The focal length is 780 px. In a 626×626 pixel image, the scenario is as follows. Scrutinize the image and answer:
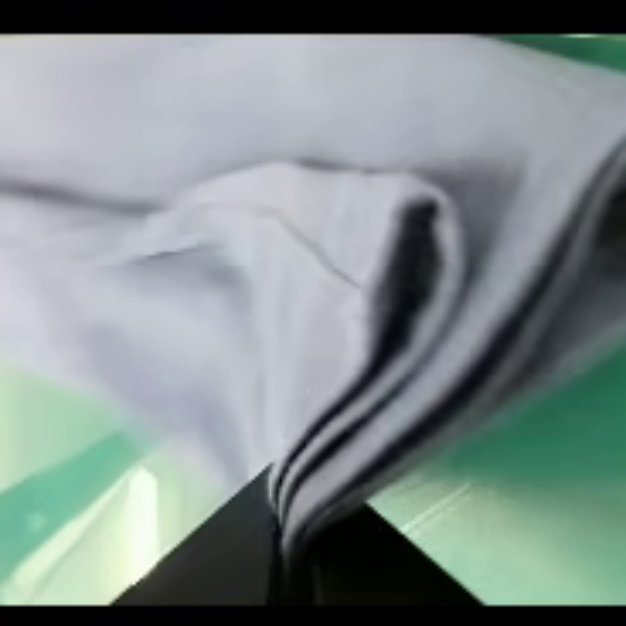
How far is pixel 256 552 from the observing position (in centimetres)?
11.7

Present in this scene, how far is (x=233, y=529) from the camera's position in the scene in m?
0.13

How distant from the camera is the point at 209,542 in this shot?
0.390 ft

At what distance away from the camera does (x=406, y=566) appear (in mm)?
115

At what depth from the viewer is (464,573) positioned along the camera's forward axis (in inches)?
12.31

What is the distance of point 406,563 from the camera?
11.7cm
